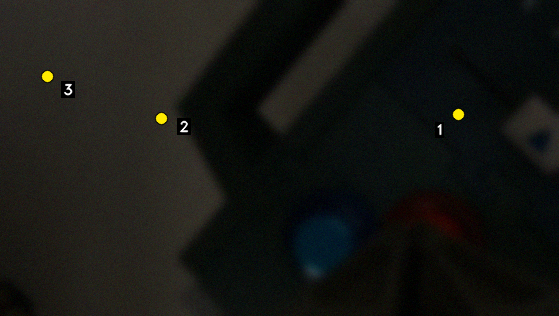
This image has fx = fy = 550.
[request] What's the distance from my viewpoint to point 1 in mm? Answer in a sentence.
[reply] I'd estimate 159 mm.
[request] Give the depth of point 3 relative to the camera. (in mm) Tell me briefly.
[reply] 338 mm, roughly.
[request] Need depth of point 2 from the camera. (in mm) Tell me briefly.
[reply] Around 307 mm.
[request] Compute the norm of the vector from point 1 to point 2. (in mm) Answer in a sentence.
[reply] I'd say 188 mm.
